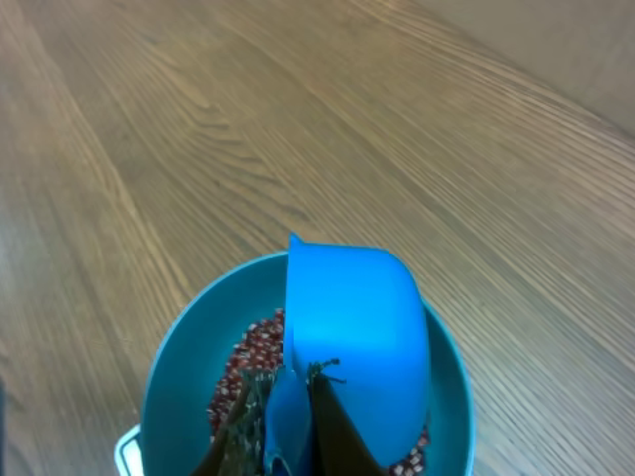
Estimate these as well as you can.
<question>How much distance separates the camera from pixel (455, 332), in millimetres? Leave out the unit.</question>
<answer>317</answer>
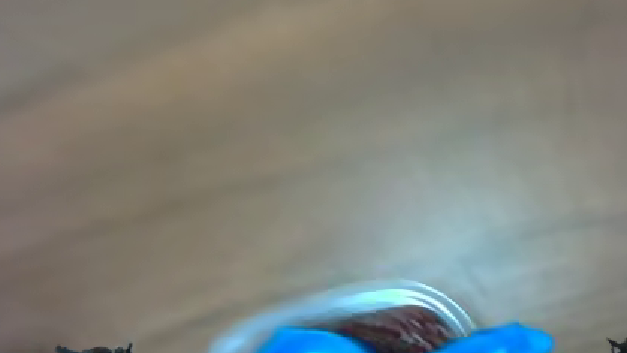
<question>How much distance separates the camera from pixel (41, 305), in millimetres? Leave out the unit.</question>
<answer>433</answer>
